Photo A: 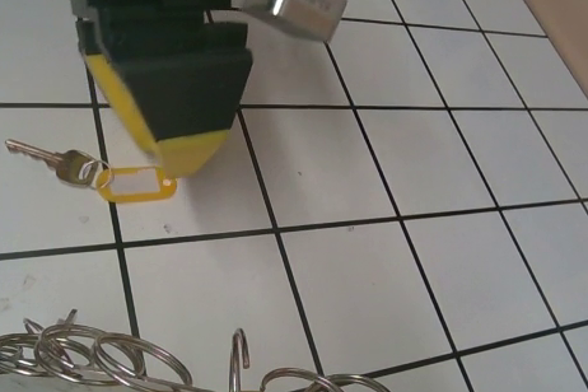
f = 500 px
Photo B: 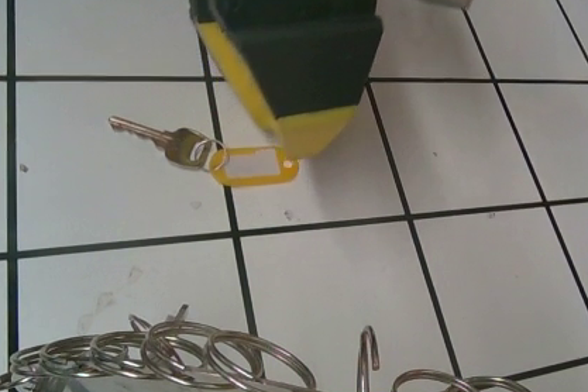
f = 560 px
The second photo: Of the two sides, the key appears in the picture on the left.
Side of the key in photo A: left.
